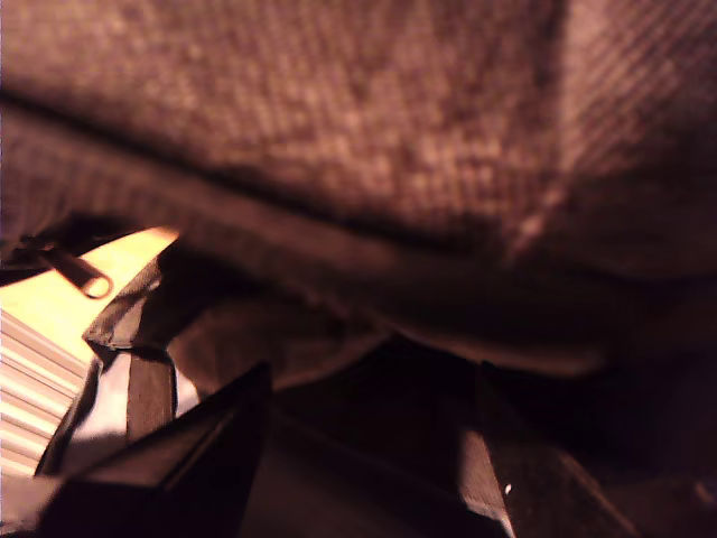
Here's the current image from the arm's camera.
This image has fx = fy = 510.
please estimate depth for pixel (555, 443)
Reply in plain English. Answer: The depth is 9.0 cm.
What's the distance to pixel (151, 456) from the camera position? Reply in plain English. Answer: I'd say 8.5 cm.
I need to know: is pixel (220, 461) over 5 cm from the camera? Answer: Yes
Range to pixel (199, 517)? Reply in plain English. Answer: That's 9.0 cm.
depth from camera for pixel (201, 439)
Reply in plain English. Answer: Close to 9.1 cm.
